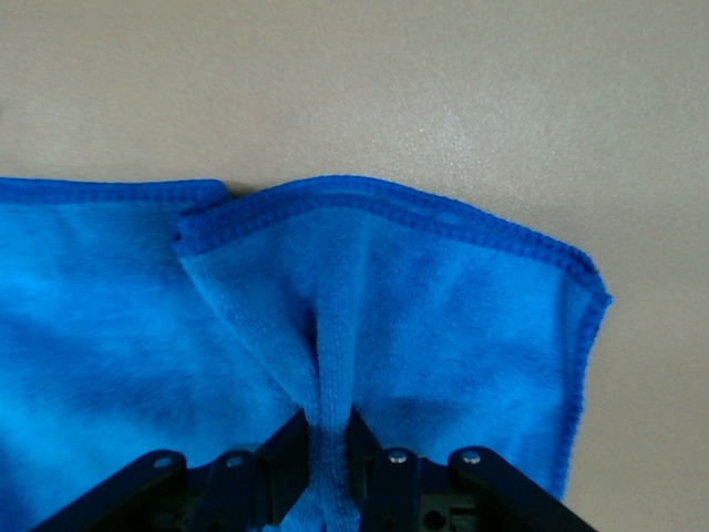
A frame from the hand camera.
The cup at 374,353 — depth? no cup in view
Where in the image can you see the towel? 444,298
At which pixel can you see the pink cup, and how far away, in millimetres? not in this picture
